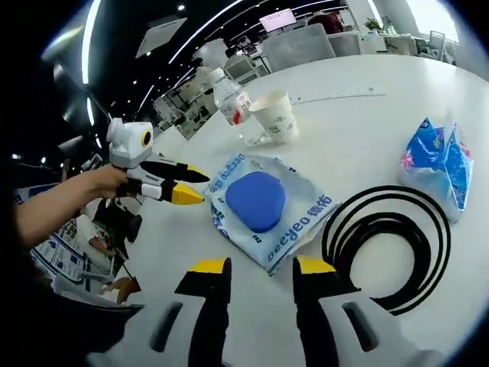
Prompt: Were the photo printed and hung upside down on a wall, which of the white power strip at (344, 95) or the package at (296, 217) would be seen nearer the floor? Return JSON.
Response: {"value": "the white power strip"}

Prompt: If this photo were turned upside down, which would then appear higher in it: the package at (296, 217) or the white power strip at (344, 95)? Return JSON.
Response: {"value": "the package"}

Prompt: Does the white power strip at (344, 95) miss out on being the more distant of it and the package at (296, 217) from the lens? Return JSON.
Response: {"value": "no"}

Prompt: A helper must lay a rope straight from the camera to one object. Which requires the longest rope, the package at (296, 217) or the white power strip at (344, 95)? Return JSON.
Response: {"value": "the white power strip"}

